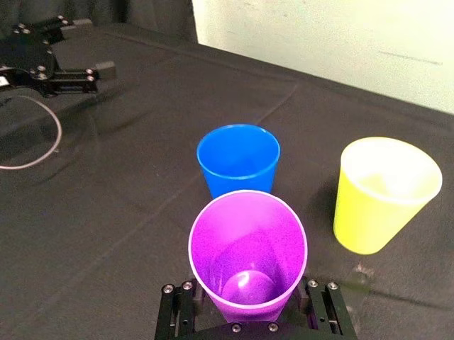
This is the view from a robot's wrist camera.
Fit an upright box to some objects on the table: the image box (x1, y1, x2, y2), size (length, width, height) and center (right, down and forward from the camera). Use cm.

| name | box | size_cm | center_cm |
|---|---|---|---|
| yellow cup | [334, 137, 442, 254] | [6.1, 6.1, 8.4] | [11.4, 2.7, 21.8] |
| blue cup | [196, 124, 280, 198] | [6.7, 6.3, 8.2] | [1.2, 1.2, 24.6] |

